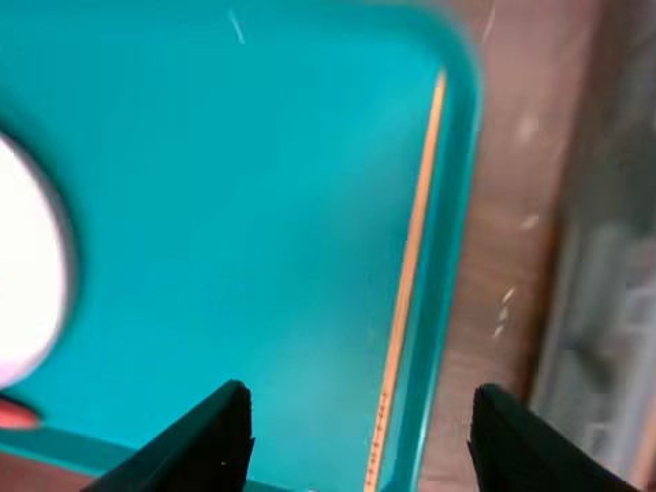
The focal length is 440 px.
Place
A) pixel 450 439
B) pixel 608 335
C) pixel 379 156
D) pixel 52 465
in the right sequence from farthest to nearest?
1. pixel 52 465
2. pixel 450 439
3. pixel 379 156
4. pixel 608 335

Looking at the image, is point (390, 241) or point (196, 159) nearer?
point (390, 241)

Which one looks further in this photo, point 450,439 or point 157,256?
point 157,256

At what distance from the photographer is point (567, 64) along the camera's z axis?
201 mm

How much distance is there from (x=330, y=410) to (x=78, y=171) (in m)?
0.209

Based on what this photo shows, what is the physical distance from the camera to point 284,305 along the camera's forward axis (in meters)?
0.259

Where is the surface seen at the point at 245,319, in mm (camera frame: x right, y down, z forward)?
(-48, 43, 267)

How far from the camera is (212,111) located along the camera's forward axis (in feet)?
0.815

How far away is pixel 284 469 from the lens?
280mm

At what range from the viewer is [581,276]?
6.61 inches

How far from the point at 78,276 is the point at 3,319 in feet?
0.216

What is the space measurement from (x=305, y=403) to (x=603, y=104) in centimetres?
22.4

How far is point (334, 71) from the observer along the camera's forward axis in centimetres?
22.7

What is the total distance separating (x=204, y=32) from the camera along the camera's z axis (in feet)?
0.792

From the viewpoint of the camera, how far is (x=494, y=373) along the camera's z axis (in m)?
0.237

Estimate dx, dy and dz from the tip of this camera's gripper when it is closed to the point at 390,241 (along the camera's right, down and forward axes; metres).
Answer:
(0.027, -0.037, 0.141)

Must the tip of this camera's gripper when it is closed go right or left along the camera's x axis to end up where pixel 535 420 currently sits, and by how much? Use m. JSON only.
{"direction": "right", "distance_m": 0.028}

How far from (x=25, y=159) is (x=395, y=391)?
25.4cm

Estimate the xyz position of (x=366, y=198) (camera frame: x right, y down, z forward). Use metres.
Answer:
(0.021, -0.025, 0.235)

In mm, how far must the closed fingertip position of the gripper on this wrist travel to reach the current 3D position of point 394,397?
168

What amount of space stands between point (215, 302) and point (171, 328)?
3.6 cm

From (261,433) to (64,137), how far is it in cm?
21.6

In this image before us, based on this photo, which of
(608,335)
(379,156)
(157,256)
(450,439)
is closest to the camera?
(608,335)

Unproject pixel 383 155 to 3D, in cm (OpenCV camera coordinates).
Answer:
(2.9, -4.7, 22.8)

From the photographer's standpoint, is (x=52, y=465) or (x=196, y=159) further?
(x=52, y=465)

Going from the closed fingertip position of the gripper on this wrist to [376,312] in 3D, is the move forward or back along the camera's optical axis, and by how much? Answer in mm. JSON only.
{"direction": "forward", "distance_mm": 150}

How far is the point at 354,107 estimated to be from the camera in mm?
228
